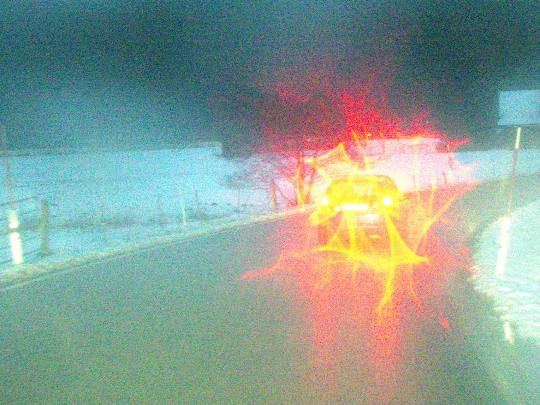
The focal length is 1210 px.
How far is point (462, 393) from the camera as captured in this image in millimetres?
8928

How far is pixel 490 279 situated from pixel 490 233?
0.71 meters

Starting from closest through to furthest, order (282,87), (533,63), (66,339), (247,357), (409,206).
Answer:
1. (247,357)
2. (66,339)
3. (533,63)
4. (409,206)
5. (282,87)

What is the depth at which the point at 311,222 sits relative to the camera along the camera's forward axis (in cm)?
2424

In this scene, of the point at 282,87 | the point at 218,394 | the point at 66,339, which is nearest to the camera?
the point at 218,394

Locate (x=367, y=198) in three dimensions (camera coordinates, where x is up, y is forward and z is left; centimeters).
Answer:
(7, 2410, -195)

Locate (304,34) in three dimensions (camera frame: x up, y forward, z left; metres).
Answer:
(9.32, 67.36, -1.91)

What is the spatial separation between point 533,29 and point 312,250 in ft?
26.4

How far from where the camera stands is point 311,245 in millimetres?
24292

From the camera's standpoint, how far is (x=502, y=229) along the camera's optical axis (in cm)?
1783

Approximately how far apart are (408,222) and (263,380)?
15.4 m

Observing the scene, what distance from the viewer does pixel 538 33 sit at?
17605mm

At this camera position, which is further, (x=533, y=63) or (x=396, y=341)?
(x=533, y=63)

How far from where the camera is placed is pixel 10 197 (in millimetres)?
18884

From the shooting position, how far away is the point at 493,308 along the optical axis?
590 inches

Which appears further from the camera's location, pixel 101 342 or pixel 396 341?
pixel 396 341

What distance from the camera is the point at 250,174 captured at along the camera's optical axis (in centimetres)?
6834

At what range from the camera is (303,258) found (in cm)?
2366

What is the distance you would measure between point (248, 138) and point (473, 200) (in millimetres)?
50566

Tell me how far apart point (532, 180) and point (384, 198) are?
6.52 metres

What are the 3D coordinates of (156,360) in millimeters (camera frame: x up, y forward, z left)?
(-1304, 10067, 943)

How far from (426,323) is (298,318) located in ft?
4.55

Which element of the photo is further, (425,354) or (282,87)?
(282,87)
